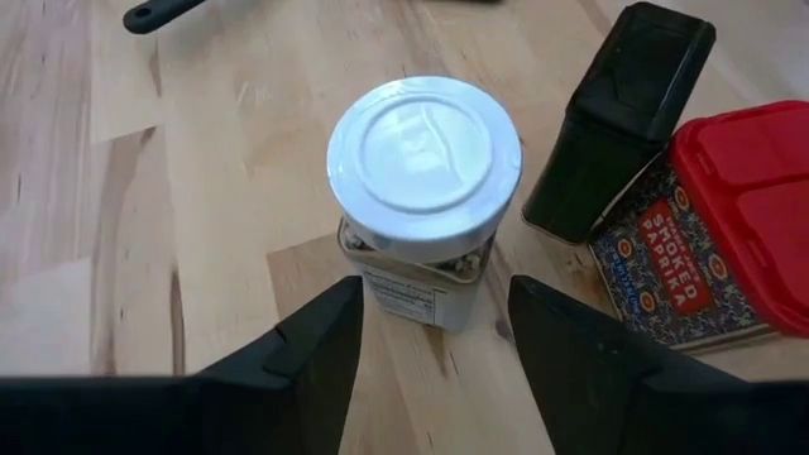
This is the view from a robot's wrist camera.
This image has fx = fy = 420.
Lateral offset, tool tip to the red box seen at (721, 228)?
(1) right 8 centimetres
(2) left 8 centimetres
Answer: (1) right 8 centimetres
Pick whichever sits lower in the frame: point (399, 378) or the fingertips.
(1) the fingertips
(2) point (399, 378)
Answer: (2) point (399, 378)
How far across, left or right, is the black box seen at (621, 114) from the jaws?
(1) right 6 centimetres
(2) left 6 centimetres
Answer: (1) right 6 centimetres
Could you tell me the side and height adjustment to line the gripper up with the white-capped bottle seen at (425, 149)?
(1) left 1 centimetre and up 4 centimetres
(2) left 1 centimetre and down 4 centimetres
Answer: (1) left 1 centimetre and up 4 centimetres
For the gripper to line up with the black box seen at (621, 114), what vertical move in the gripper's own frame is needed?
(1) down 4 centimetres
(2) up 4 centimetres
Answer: (2) up 4 centimetres
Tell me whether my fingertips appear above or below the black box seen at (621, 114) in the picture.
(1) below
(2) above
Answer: (1) below
